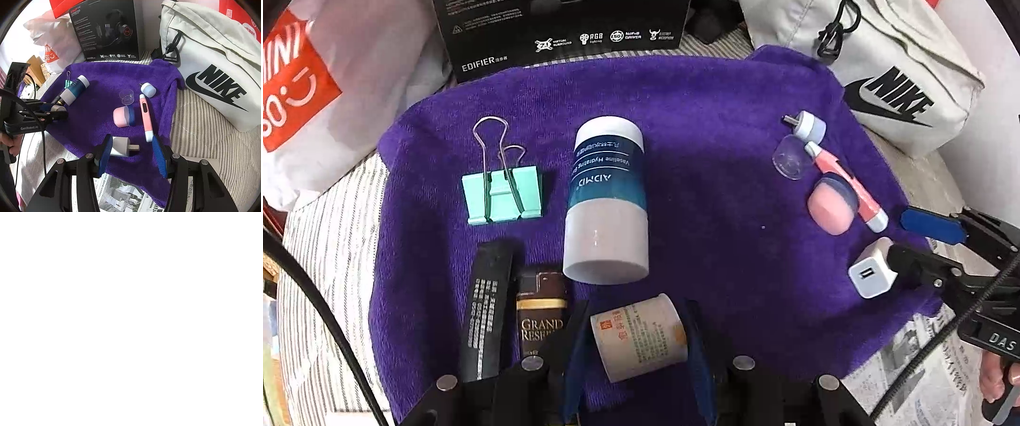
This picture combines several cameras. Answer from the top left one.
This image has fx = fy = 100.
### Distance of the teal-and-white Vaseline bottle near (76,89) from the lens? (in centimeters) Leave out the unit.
20.0

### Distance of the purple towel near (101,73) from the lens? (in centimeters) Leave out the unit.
24.9

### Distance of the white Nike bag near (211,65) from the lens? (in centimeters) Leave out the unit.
11.1

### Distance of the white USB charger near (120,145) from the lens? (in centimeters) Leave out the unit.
12.4

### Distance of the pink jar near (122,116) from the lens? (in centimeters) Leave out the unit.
15.8

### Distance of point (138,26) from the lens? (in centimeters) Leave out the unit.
20.1

